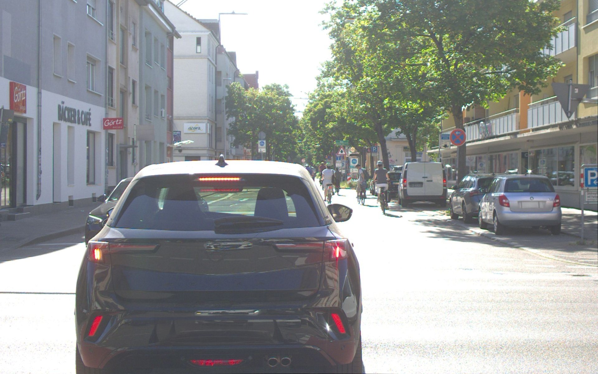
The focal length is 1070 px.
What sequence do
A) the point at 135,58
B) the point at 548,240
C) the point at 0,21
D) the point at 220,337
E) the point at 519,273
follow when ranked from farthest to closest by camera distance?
the point at 135,58 > the point at 0,21 > the point at 548,240 > the point at 519,273 > the point at 220,337

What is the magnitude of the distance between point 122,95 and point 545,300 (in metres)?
36.9

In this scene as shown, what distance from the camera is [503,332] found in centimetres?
975

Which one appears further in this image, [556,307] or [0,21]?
[0,21]

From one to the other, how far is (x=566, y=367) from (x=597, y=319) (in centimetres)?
266

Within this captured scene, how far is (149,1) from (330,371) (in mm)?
48665

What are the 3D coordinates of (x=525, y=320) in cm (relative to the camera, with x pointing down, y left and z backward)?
(135, -226, -1056)

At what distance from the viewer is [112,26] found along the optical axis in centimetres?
4318

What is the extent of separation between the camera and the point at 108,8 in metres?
43.0

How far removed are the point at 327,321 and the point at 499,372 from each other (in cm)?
228

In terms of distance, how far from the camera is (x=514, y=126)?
54.6 m

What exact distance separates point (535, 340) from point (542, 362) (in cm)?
106

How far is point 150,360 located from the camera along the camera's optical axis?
6211 mm

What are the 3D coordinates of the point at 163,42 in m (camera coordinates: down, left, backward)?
(-7.58, 7.27, -58.03)

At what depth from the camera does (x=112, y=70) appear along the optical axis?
4316 centimetres

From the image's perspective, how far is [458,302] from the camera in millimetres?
11805

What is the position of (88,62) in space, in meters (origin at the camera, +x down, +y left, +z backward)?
(-4.32, 7.54, -38.58)

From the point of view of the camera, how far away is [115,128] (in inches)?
1722

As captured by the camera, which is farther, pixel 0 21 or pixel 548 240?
pixel 0 21

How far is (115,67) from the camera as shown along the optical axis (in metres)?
43.8

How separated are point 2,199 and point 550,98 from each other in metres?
28.9

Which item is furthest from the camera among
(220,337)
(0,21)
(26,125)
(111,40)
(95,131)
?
(111,40)

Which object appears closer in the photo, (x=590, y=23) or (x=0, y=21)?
(x=0, y=21)
